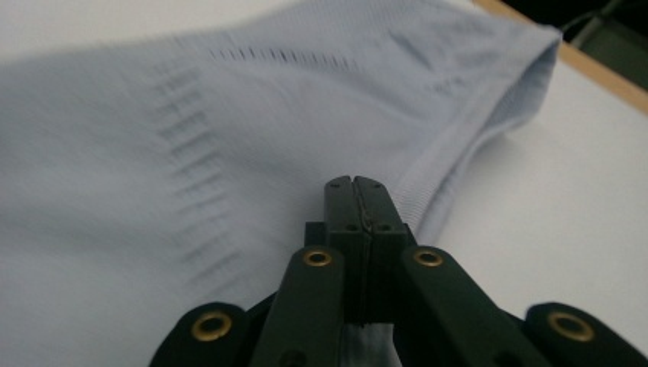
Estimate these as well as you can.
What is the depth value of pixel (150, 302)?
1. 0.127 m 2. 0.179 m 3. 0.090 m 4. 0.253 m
3. 0.090 m
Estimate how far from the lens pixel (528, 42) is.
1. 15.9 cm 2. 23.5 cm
1. 15.9 cm
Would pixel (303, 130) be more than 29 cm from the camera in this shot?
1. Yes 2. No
2. No
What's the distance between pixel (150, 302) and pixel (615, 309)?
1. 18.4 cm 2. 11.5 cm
1. 18.4 cm
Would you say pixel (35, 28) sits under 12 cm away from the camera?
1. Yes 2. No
2. No
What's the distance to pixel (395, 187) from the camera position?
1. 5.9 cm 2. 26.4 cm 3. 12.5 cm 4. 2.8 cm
3. 12.5 cm
